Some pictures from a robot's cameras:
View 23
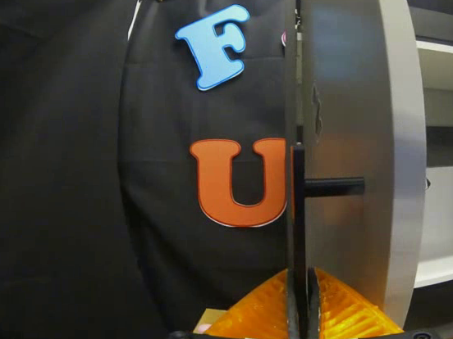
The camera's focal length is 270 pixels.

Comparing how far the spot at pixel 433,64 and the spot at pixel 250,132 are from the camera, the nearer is the spot at pixel 433,64.
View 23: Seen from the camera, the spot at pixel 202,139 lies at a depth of 79.0 cm.
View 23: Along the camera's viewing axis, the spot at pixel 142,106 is 81.4 cm out.
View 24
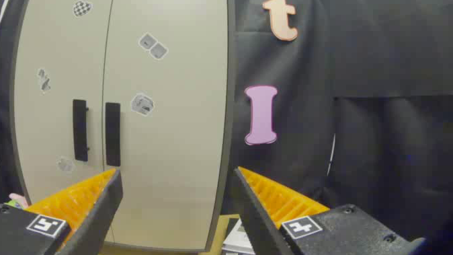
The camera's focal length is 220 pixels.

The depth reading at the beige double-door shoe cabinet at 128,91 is 37.2 cm.
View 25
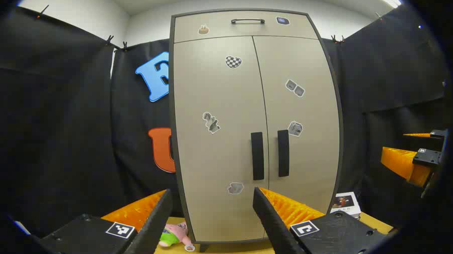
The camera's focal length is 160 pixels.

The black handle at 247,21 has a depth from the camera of 42.9 cm.
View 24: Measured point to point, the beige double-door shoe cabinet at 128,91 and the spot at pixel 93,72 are 8.9 cm apart.
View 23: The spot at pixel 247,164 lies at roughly 77.1 cm from the camera.
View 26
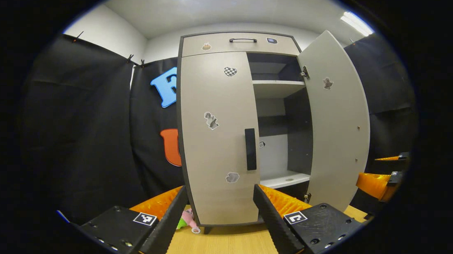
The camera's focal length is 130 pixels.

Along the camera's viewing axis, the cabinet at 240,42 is 42.8 cm out.
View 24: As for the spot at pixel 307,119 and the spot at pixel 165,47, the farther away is the spot at pixel 307,119.
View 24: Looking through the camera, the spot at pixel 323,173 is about 115.2 cm away.
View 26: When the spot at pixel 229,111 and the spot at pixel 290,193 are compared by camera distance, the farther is the spot at pixel 290,193.
